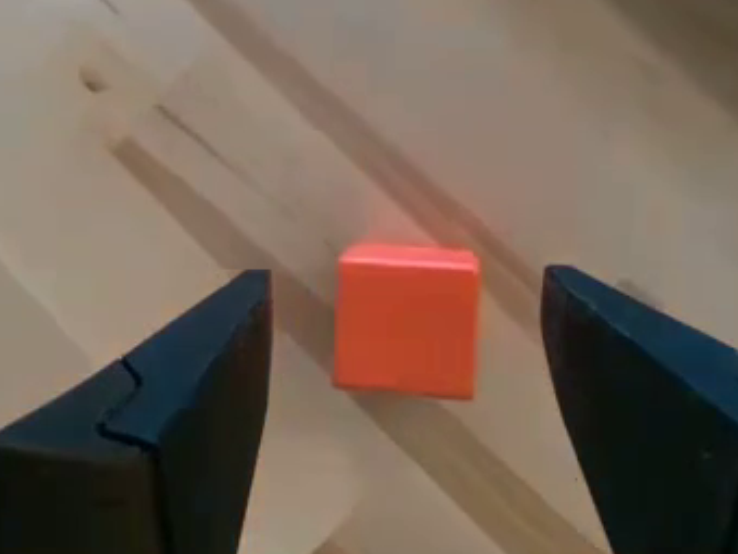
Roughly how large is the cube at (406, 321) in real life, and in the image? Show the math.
Real size ~ 3.0 cm
Endpoints: (402, 392), (412, 249)
Size in pixels = sqrt((412 - 402)**2 + (392 - 249)**2) = 143 px
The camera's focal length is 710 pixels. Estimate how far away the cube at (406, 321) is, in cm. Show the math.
Distance = focal length * real size / size in pixels = 710 * 3.0 / 143 = 14.9 cm
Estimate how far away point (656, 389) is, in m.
0.074
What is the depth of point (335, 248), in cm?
18.5
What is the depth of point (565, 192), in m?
0.177
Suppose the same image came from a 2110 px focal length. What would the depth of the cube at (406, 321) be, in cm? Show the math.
Distance = focal length * real size / size in pixels = 2110 * 3.0 / 143 = 44.3 cm
